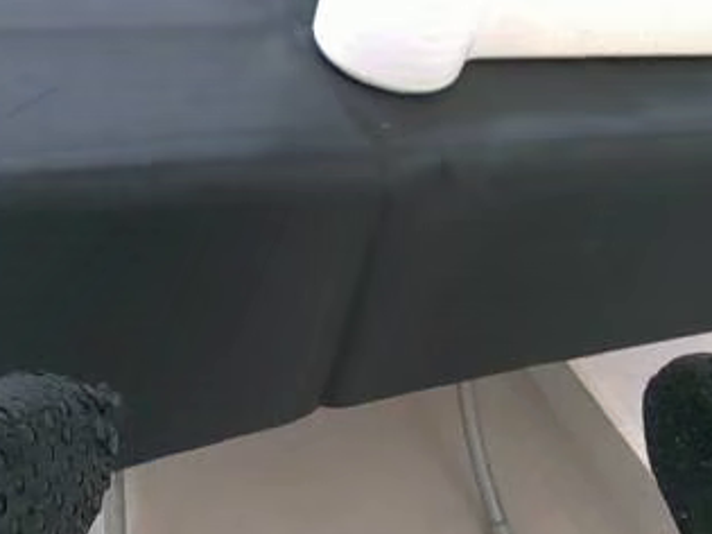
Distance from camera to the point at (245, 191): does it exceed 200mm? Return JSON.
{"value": true}
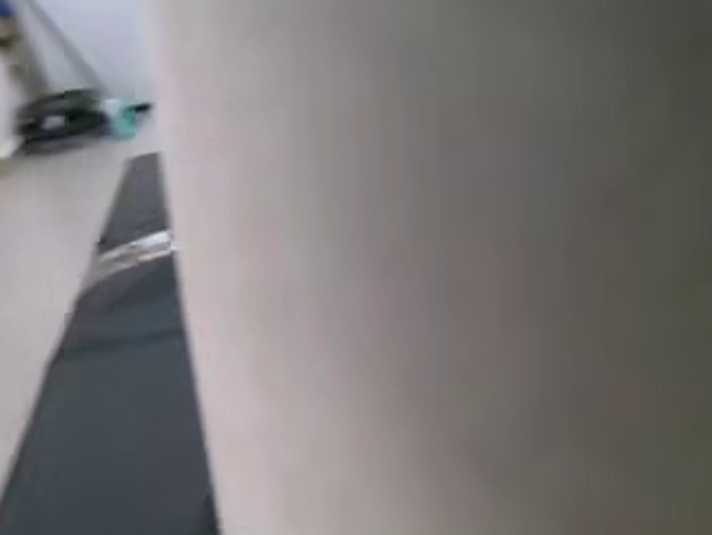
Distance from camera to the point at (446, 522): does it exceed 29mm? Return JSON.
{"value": true}
